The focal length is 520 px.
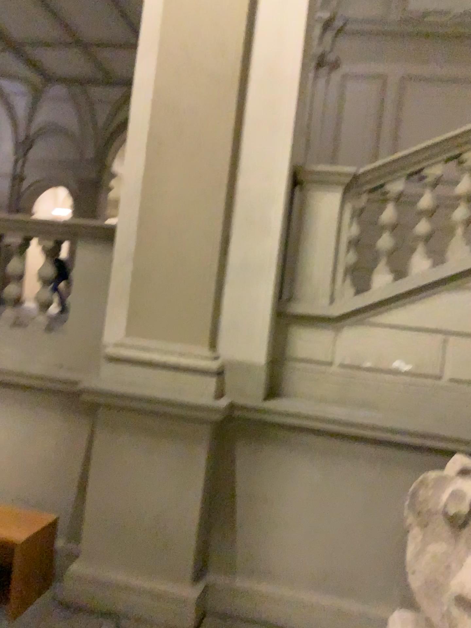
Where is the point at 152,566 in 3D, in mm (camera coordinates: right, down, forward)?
(-481, 1514, 3051)

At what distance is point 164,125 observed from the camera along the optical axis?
3.26 metres

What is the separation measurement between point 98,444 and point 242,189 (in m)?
1.77

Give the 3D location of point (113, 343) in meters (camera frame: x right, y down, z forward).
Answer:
(-0.74, 0.22, 3.20)

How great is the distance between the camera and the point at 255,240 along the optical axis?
10.6 feet

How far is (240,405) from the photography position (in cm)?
316

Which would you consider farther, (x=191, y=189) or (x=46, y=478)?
(x=46, y=478)

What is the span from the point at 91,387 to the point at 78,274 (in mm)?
932

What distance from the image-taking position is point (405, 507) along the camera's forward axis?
6.85ft

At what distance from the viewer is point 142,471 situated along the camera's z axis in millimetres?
3084

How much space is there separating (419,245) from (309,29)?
1505mm

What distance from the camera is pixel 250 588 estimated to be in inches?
123

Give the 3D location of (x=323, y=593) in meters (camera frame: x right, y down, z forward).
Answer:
(0.52, 1.68, 3.08)

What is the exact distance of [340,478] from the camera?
3113mm

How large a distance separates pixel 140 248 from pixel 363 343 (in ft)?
5.13

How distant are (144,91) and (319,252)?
5.05ft

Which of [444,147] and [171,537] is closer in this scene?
[171,537]

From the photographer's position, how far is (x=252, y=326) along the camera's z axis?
3211 mm

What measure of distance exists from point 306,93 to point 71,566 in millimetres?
3179

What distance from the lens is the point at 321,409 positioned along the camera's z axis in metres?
3.22

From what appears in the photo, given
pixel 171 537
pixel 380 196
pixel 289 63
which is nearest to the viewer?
pixel 171 537

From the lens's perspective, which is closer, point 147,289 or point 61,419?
point 147,289

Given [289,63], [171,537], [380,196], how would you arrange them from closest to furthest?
[171,537], [289,63], [380,196]
